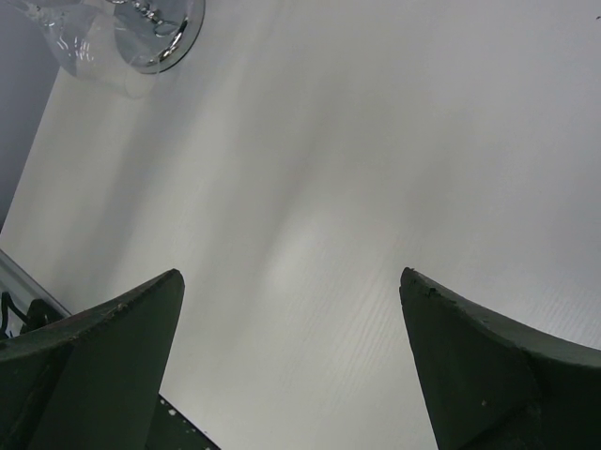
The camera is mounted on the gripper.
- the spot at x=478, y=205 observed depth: 0.324 metres
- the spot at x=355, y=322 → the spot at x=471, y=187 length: 0.166 metres
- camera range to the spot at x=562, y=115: 0.303 metres
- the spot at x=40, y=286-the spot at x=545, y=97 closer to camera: the spot at x=545, y=97
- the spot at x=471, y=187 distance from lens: 0.327 metres
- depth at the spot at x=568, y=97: 0.302 metres
